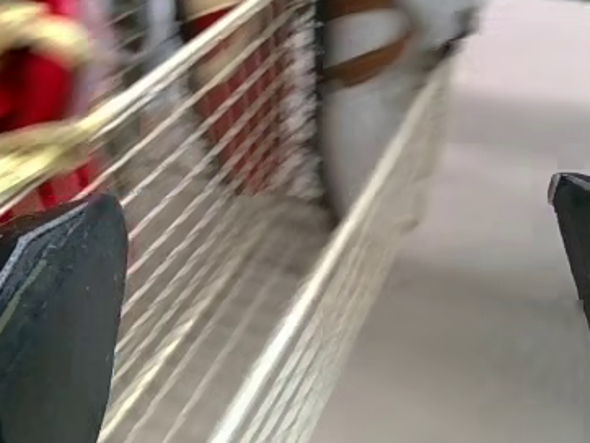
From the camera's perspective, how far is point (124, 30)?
25.6 cm

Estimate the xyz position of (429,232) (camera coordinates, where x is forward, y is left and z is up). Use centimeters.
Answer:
(35.3, -7.3, -0.5)

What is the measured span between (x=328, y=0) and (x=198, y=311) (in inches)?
5.96

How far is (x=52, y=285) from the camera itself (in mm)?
70

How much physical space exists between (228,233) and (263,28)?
115 mm

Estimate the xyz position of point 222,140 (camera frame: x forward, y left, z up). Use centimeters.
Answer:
(30.3, 3.4, 3.9)

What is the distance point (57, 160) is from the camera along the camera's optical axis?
0.514ft

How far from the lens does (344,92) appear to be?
0.874 ft

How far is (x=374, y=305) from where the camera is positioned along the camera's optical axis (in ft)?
1.021

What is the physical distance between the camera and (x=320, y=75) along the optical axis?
0.270 meters

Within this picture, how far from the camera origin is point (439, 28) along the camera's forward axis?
0.250 m

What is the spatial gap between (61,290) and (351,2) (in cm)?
20.8

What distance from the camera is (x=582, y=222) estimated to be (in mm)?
95

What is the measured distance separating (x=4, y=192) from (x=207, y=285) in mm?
173

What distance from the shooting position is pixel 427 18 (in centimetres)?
24.7

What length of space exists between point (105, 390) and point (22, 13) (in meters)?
0.093

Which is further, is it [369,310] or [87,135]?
[369,310]

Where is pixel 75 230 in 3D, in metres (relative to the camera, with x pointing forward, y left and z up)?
(0.080, 0.028, -0.001)

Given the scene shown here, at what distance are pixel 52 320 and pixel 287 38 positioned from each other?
0.809ft
